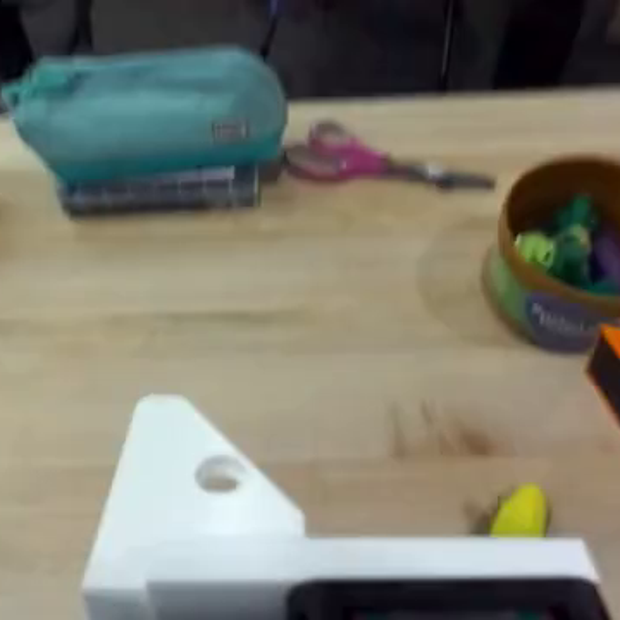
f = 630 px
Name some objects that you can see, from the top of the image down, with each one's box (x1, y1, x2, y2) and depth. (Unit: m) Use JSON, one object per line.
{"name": "teal pencil case", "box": [3, 48, 286, 184], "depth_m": 0.538}
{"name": "pink scissors", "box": [284, 121, 494, 189], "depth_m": 0.624}
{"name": "black plastic object", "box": [57, 165, 270, 217], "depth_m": 0.584}
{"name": "green toy", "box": [549, 195, 598, 289], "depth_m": 0.492}
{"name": "green toy", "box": [515, 231, 556, 272], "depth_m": 0.490}
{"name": "yellow toy", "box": [487, 484, 549, 537], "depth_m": 0.416}

